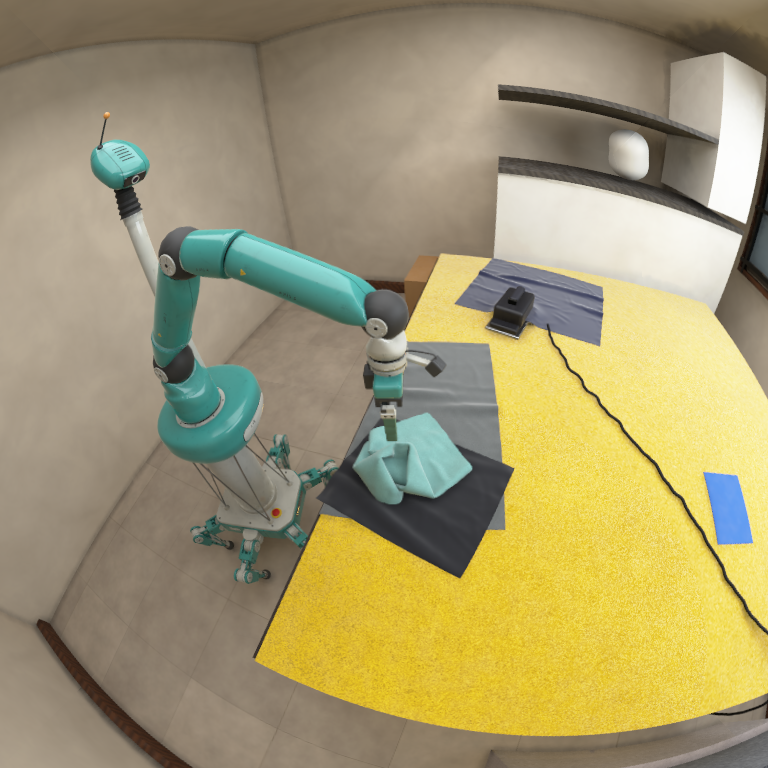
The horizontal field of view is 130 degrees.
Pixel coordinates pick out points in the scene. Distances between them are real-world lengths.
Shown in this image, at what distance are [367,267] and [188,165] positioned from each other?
1.800 metres

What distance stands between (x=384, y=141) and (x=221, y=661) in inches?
131.06

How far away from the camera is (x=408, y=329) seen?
127.9cm

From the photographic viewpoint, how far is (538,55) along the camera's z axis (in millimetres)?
1330

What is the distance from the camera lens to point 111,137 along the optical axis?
3.480ft

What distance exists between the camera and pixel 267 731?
76.7 cm

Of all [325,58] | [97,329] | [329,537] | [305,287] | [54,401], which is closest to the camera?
[305,287]

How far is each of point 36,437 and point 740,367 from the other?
342.8 centimetres

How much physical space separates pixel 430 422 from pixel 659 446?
722mm

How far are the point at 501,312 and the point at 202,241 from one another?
3.403 ft

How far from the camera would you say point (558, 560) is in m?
0.612

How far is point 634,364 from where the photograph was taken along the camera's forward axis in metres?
1.033

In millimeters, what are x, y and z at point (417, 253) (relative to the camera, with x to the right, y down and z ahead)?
(287, -1119, 2752)

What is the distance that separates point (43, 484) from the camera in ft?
3.517

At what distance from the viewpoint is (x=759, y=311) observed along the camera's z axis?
1.225 metres

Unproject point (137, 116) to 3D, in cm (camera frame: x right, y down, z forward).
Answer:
(-142.7, -154.9, 114.5)

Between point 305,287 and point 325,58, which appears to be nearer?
point 305,287

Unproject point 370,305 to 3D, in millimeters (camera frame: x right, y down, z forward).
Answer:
(-20, -114, 483)

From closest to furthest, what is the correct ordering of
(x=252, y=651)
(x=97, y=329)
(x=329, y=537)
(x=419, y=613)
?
1. (x=419, y=613)
2. (x=329, y=537)
3. (x=252, y=651)
4. (x=97, y=329)

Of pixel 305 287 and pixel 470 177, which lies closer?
pixel 305 287

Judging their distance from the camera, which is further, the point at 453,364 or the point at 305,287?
the point at 453,364

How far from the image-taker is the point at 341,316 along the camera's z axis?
1.611ft

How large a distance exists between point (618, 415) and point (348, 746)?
153.1cm
